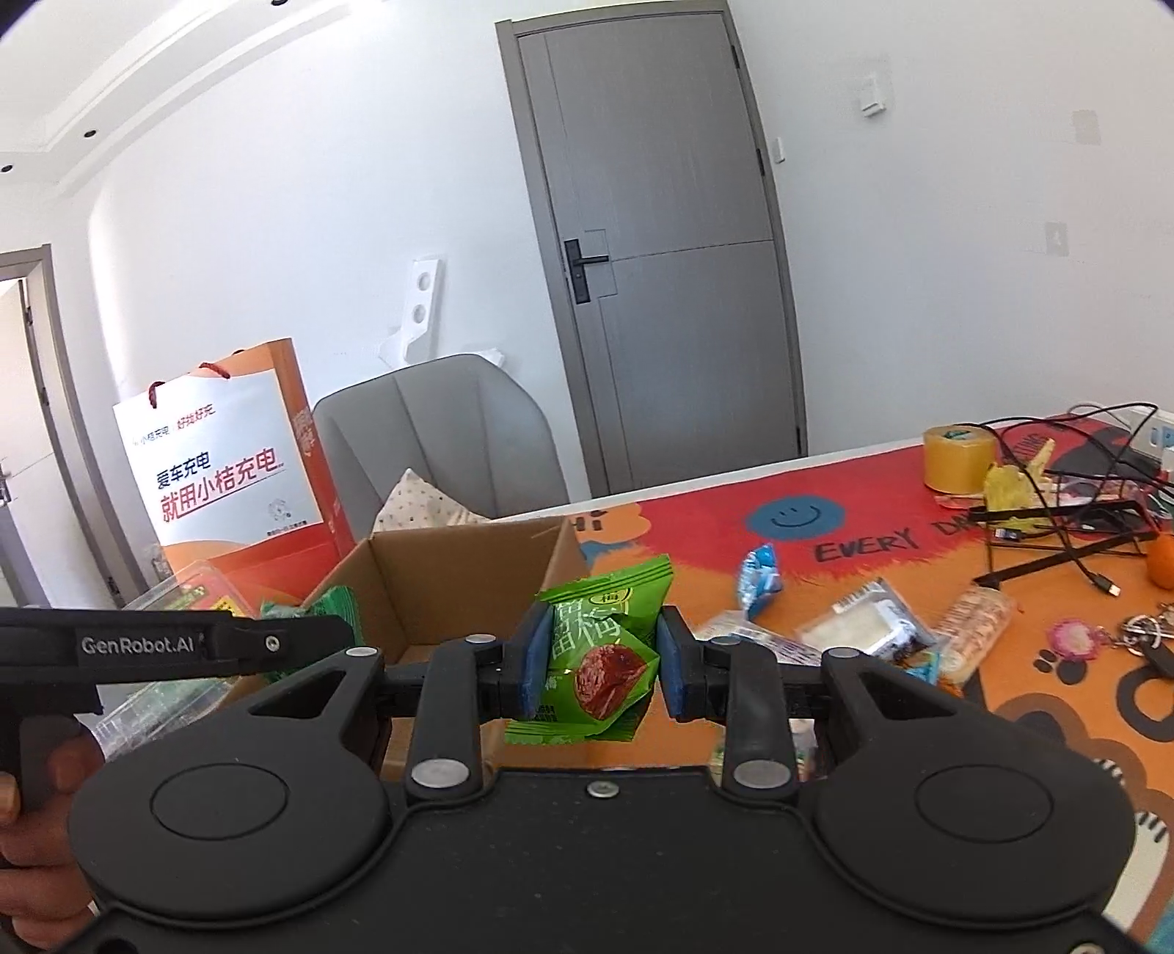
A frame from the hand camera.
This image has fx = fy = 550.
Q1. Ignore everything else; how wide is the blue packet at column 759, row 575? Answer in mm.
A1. Probably around 32mm.

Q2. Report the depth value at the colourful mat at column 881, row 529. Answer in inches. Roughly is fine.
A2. It's about 17in away.

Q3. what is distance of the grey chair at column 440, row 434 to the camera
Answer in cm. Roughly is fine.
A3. Estimated at 103cm.

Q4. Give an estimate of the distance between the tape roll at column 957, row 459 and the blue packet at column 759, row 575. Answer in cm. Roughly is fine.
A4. About 26cm apart.

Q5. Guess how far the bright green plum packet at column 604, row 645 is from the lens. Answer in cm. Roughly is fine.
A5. I'd estimate 12cm.

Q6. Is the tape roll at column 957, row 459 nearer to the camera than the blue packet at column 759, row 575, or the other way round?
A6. The blue packet is in front.

